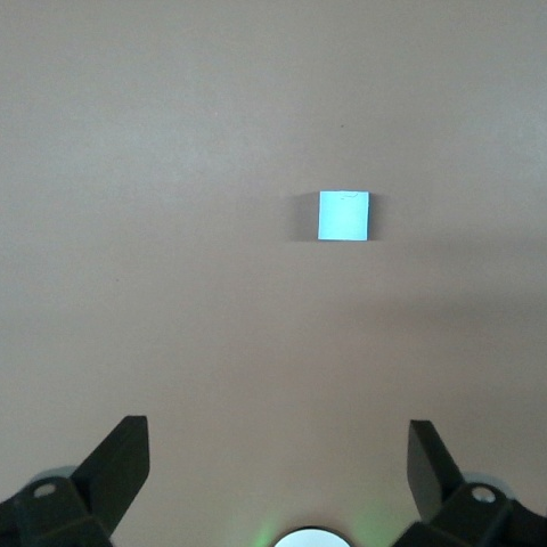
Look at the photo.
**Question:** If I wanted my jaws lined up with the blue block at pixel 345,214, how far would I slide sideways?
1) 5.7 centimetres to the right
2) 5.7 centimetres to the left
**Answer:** 1) 5.7 centimetres to the right

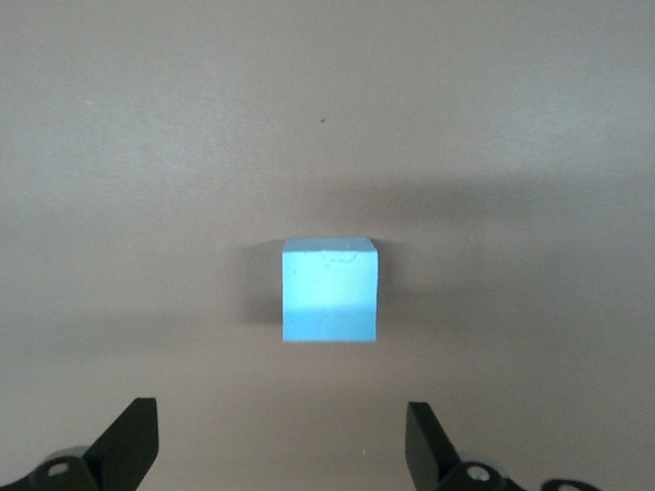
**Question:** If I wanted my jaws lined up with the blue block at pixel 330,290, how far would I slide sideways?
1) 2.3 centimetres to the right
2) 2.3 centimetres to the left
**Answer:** 1) 2.3 centimetres to the right

